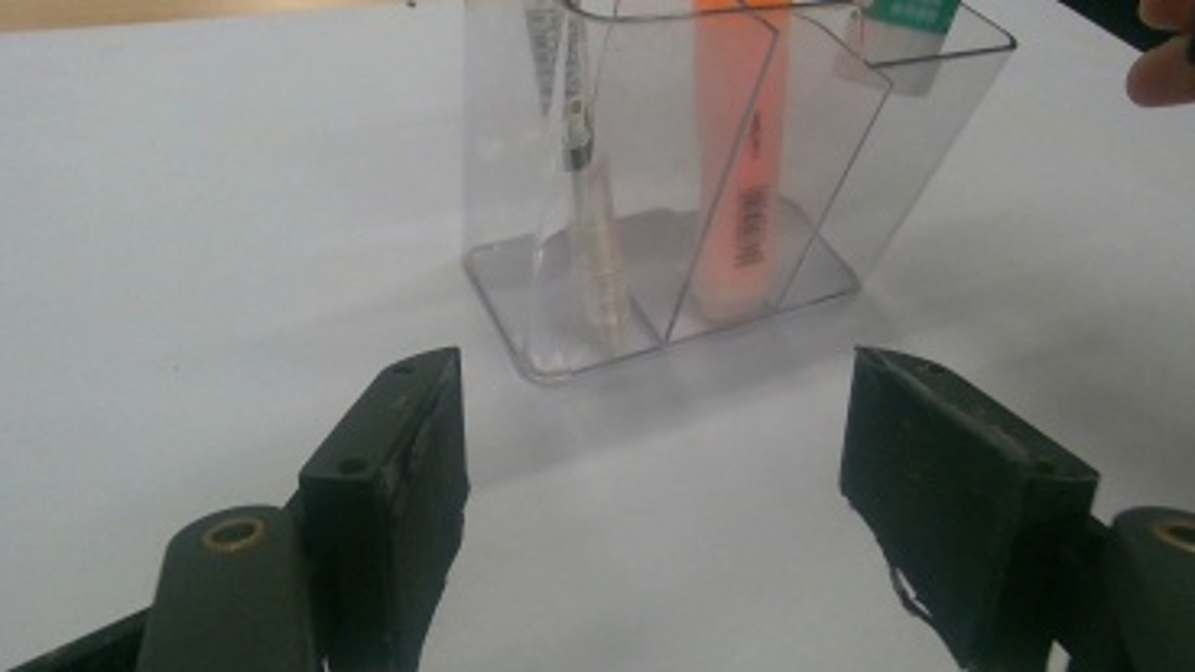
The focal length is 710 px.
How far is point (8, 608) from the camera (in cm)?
14.3
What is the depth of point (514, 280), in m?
0.197
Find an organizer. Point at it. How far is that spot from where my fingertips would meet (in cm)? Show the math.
Where the fingertips would meet: at (647, 402), depth: about 11.2 cm
Organizer: at (706, 137), depth: about 14.8 cm
Ahead = object depth - fingertip depth = 14.8 - 11.2 = 3.6 cm
Right of the fingertips: about 1.6 cm
Down from the fingertips: about -5.5 cm
Straight-line distance = sqrt(ahead^2 + right^2 + down^2) = sqrt(3.6^2 + 1.6^2 + (-5.5)^2) = 6.8 cm
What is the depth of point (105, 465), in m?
0.165
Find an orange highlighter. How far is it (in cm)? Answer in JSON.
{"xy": [738, 50], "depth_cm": 13.4}
